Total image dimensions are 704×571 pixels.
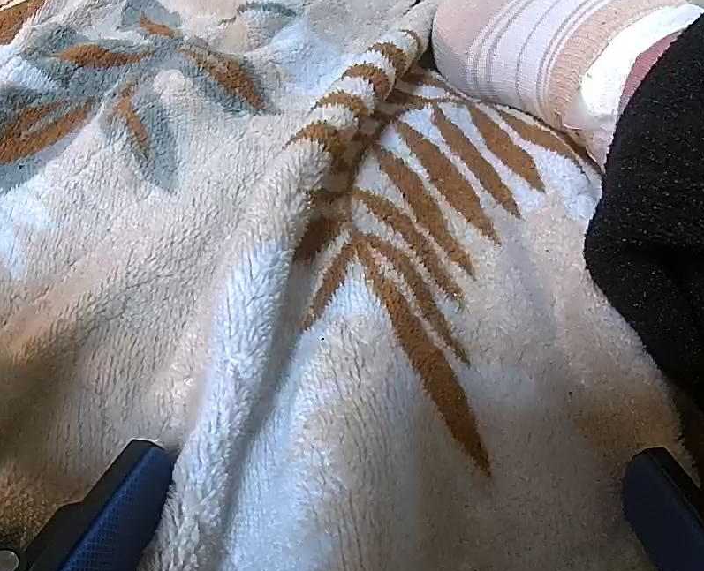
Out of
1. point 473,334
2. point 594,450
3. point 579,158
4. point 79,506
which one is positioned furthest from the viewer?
point 579,158

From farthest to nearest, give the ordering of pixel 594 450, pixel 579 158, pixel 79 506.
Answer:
pixel 579 158 → pixel 594 450 → pixel 79 506

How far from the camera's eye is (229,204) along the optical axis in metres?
0.150

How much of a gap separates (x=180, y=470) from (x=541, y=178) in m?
0.135

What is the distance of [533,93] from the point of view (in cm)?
18.8

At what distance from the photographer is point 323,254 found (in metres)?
0.134

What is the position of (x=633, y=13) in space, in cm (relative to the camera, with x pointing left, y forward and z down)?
(-9.3, 14.9, -9.3)

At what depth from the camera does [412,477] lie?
9.8 cm

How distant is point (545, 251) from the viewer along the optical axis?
0.144 meters

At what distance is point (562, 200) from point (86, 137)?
161 millimetres

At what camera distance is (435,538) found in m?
0.091

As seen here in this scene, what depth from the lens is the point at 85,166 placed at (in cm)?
16.1

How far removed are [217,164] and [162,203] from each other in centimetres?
2.2

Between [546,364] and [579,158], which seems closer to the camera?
[546,364]

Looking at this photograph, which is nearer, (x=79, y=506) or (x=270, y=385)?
(x=79, y=506)

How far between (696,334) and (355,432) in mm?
76

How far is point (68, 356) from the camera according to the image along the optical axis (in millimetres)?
117

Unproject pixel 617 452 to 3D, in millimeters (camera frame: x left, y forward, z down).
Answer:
(-57, 103, 36)

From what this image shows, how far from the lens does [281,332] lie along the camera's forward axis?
116 millimetres

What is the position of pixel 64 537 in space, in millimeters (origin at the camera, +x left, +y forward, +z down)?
(46, 71, 39)

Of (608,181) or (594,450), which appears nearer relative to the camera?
(594,450)

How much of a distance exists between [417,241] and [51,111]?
0.151 meters

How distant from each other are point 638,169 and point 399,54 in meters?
0.102
